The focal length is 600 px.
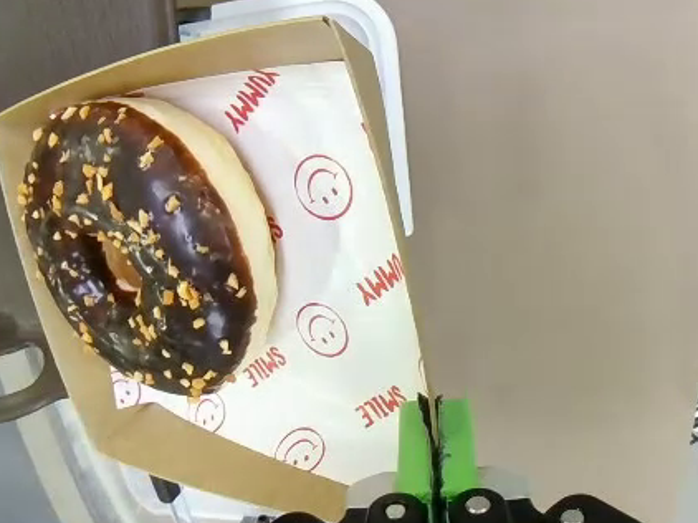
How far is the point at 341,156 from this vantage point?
14.7cm

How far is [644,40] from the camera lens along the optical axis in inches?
14.95

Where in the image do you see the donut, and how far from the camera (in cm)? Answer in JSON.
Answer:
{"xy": [146, 244], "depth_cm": 14.1}

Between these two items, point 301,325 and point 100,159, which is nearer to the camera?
point 100,159

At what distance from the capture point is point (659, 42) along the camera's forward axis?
1.241 feet

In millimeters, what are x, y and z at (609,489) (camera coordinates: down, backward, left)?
(220, -509, -248)

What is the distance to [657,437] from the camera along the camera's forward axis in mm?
484

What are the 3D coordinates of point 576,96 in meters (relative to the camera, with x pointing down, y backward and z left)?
(-0.120, -0.402, -0.164)

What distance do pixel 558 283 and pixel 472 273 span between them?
0.069 metres

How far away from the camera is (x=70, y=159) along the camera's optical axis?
14.9cm

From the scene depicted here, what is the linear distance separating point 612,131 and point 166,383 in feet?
1.208

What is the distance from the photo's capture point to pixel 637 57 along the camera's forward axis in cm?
38.5

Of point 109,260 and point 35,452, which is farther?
point 35,452

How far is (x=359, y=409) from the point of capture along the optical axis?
17.1 centimetres

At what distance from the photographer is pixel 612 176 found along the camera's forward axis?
0.417m

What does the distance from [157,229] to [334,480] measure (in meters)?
0.097

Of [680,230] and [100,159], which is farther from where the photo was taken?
[680,230]

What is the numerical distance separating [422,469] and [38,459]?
213.9cm
